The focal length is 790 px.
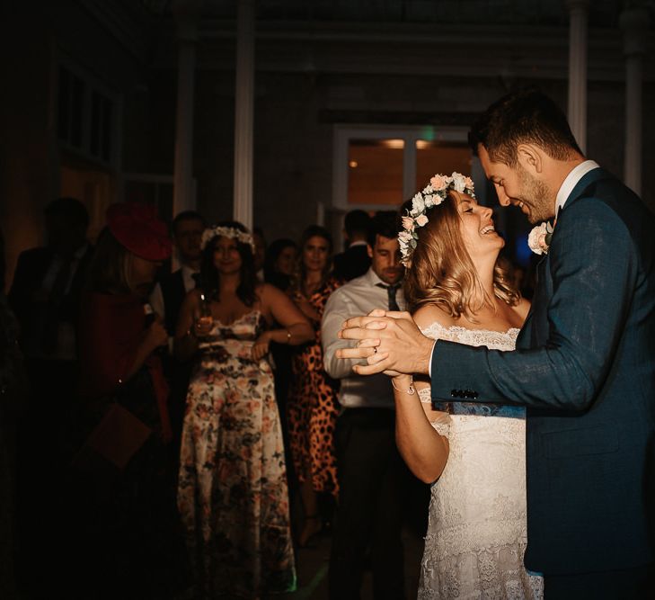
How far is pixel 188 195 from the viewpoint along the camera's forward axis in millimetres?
7910

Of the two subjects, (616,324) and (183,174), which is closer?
(616,324)

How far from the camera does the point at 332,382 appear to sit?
491cm

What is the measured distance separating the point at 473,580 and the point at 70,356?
266 cm

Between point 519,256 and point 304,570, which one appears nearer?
point 304,570

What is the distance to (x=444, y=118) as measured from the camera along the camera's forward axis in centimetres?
935

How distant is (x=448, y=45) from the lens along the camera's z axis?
9031 mm

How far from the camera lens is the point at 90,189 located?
8453 millimetres

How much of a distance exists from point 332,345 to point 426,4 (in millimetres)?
6494

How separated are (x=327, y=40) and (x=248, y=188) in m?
3.36

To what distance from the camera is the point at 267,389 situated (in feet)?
13.3

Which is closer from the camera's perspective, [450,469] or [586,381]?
[586,381]

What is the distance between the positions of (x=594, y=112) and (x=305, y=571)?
6962 millimetres

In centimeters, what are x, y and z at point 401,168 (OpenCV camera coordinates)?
(92, -164, 989)

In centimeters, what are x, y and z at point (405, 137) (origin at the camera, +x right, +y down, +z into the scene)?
(94, -195, 952)

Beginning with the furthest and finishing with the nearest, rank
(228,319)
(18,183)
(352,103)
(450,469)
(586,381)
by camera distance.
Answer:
1. (352,103)
2. (18,183)
3. (228,319)
4. (450,469)
5. (586,381)

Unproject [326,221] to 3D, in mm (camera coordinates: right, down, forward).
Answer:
(-10, -904, 9180)

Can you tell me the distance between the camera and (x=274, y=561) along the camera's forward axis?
401cm

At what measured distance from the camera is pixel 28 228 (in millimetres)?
6441

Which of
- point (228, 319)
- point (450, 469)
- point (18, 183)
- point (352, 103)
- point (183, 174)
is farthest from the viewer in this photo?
point (352, 103)

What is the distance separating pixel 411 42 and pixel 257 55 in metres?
1.77

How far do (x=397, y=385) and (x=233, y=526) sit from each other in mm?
2333

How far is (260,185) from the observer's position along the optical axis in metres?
9.34
